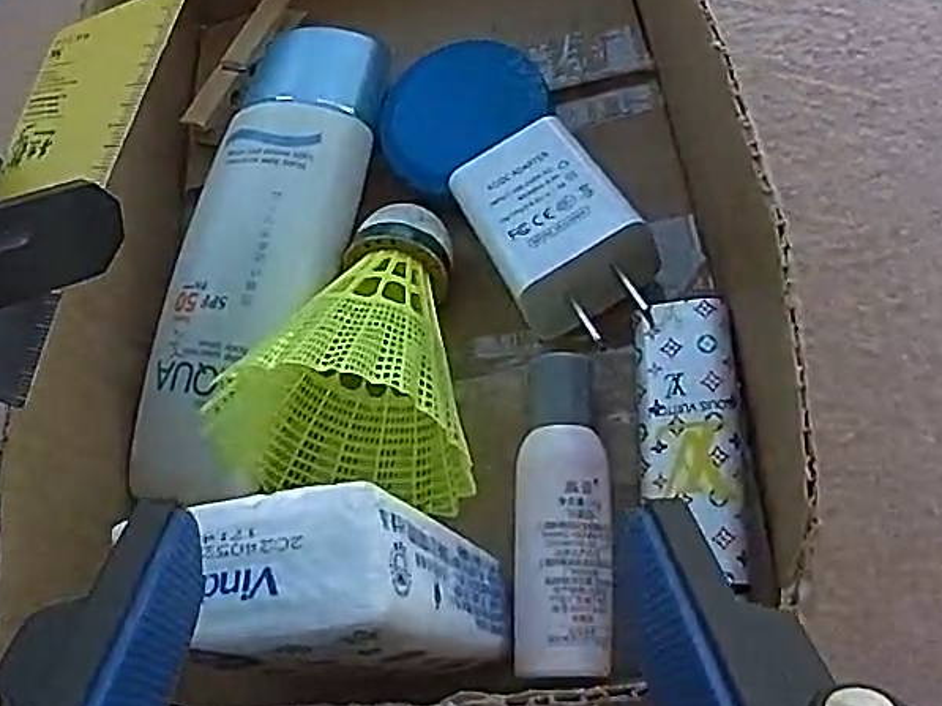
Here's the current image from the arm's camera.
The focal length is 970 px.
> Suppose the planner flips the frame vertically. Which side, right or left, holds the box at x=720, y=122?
right
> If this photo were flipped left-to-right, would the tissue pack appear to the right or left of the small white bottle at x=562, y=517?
right
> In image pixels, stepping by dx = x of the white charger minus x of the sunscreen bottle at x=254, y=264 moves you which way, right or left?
right
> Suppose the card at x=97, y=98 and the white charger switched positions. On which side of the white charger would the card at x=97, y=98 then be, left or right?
right
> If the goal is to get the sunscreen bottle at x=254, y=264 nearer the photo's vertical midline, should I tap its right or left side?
left
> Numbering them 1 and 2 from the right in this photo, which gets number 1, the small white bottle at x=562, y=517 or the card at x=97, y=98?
the small white bottle
